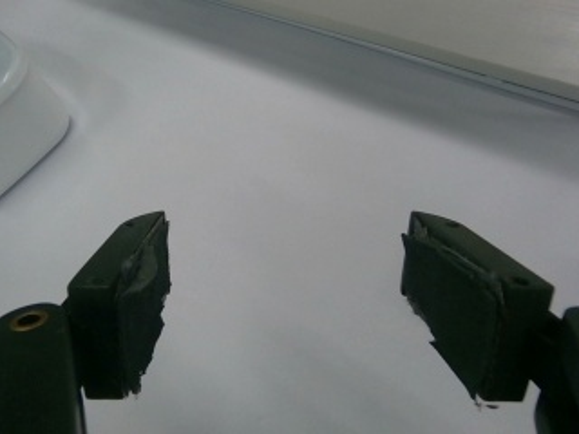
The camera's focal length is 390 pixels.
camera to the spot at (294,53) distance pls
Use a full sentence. The camera is separated from the spot at (294,53) by 28.0 centimetres.
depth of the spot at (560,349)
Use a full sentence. Looking through the camera, the spot at (560,349) is about 6.9 centimetres away.
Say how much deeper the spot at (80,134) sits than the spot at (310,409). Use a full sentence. The depth of the spot at (80,134) minus the depth of the spot at (310,409) comes out to 10.4 centimetres.
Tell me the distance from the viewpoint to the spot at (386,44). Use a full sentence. The spot at (386,44) has a depth from the camera of 25.6 centimetres.
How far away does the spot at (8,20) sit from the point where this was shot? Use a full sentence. The spot at (8,20) lies at roughly 37.4 centimetres from the camera.
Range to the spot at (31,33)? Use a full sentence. From where the picture was taken, the spot at (31,33) is about 35.5 centimetres away.
